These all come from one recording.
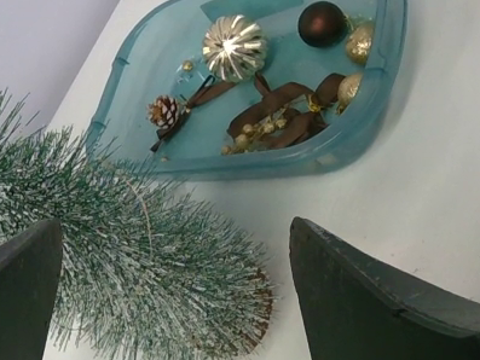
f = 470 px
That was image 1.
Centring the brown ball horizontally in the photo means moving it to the left.
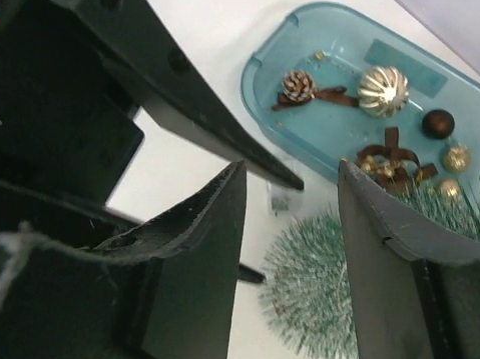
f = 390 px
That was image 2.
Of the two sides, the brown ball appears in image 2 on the right.
